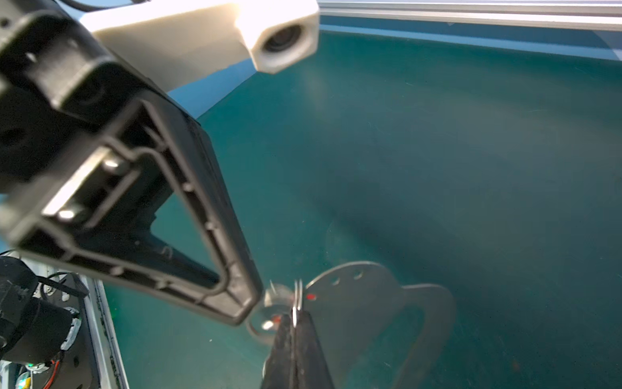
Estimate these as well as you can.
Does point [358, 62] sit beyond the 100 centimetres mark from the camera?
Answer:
no
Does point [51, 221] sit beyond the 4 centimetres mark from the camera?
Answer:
yes
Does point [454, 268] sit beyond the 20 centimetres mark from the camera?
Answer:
yes
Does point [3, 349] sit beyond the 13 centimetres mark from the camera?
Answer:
yes
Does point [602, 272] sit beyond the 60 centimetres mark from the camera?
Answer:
no
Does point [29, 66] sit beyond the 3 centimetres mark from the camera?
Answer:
yes
